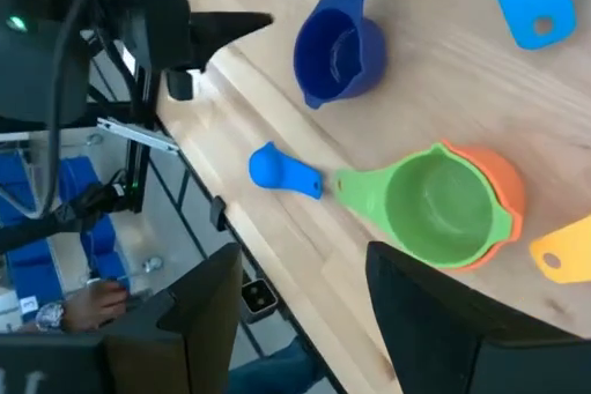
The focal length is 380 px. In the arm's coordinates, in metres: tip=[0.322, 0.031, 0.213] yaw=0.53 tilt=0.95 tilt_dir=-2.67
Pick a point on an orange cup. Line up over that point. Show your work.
Orange cup: pixel (507, 191)
Going straight down, the gripper lands at: (568, 161)
Error right in the image ≈ -0.015 m
Error up in the image ≈ -0.016 m
Image right, in the arm's axes = (cos(yaw), sin(yaw)) = (cos(0.53), sin(0.53)) = (0.863, 0.506)
Image up, in the arm's axes = (-sin(yaw), cos(yaw)) = (-0.506, 0.863)
Move = error right · image right + error up · image up = -0.015 · (0.863, 0.506) + (-0.016) · (-0.506, 0.863) = (-0.005, -0.021) m
Target = tip + move = (0.322, 0.031) + (-0.005, -0.021) = (0.317, 0.010) m
Length of the move = √((-0.005)² + (-0.021)²) = 0.022 m
Lined up already (within 0.02 m)? 0.022 ≥ 0.02, so no
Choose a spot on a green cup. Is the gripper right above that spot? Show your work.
Green cup: pixel (436, 208)
Going straight down, the gripper lands at: (568, 161)
Error right in the image ≈ -0.070 m
Error up in the image ≈ -0.049 m
Image right, in the arm's axes = (cos(yaw), sin(yaw)) = (cos(0.53), sin(0.53)) = (0.863, 0.506)
Image up, in the arm's axes = (-sin(yaw), cos(yaw)) = (-0.506, 0.863)
Move = error right · image right + error up · image up = -0.070 · (0.863, 0.506) + (-0.049) · (-0.506, 0.863) = (-0.036, -0.078) m
Target = tip + move = (0.322, 0.031) + (-0.036, -0.078) = (0.286, -0.047) m
Length of the move = √((-0.036)² + (-0.078)²) = 0.086 m
Lined up (within 0.02 m)? 0.086 ≥ 0.02, so no
